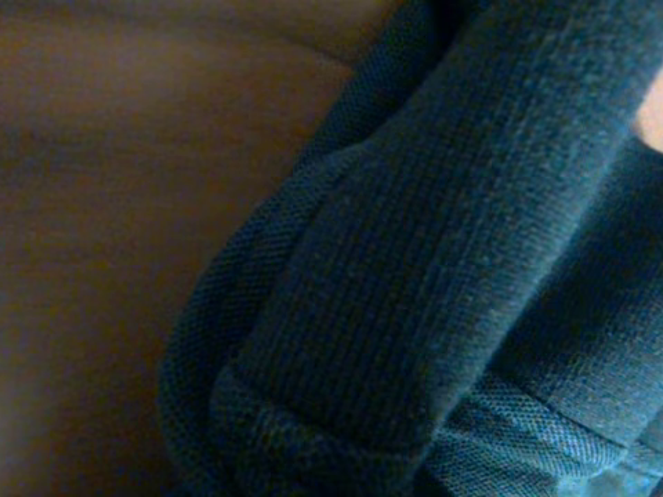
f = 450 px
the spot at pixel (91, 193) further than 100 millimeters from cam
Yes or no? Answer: no
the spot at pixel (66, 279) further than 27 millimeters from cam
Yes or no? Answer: yes
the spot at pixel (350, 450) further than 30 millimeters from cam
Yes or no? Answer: yes
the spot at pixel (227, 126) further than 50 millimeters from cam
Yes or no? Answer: yes
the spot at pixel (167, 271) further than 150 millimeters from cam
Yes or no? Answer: no
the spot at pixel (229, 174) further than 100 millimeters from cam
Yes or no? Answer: no
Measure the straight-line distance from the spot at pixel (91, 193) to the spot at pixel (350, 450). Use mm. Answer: Somewhere around 51 millimeters.
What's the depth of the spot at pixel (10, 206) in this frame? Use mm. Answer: Close to 59 millimeters.
